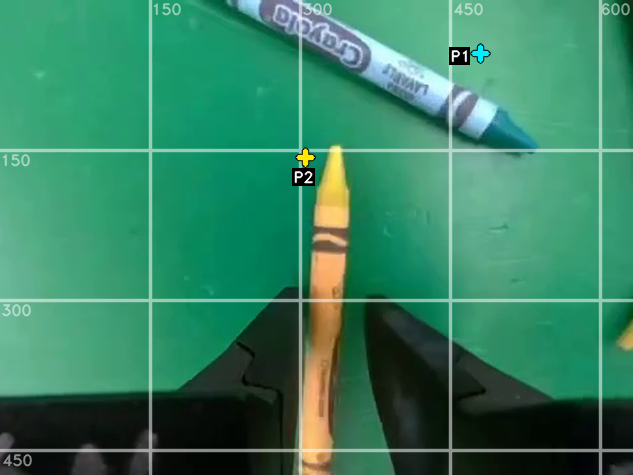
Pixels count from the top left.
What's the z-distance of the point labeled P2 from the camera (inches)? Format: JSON {"answer_in": 4.3}
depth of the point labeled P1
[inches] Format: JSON {"answer_in": 4.2}
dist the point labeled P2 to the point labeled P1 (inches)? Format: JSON {"answer_in": 1.9}
